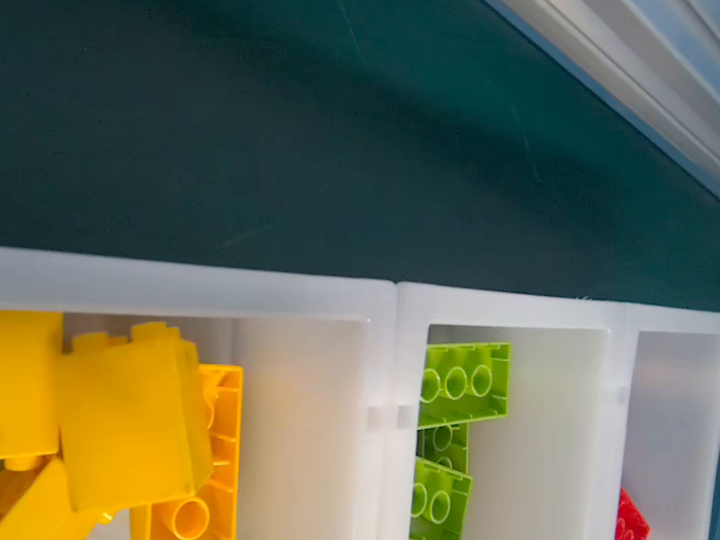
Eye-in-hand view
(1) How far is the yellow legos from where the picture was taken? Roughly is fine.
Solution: ~14 cm
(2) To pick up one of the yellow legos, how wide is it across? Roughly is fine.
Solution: ~4 cm
